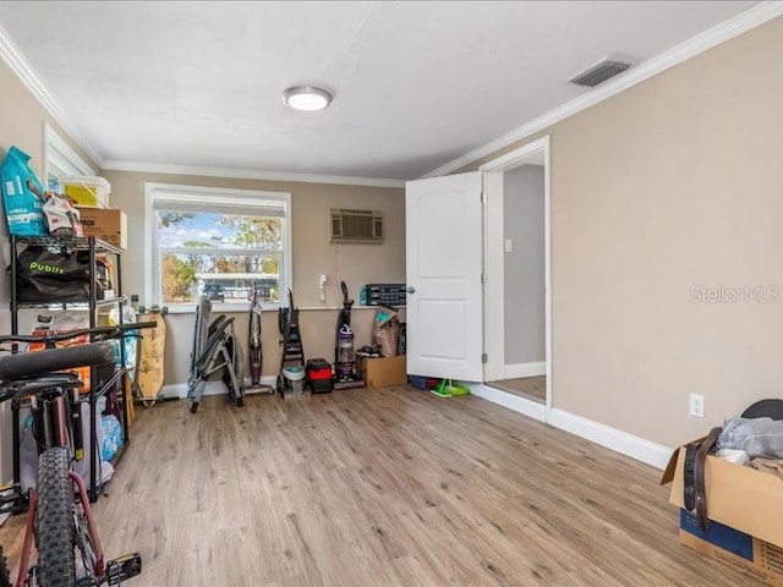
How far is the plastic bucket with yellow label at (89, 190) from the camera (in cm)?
310.7
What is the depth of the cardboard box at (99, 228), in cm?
282.4
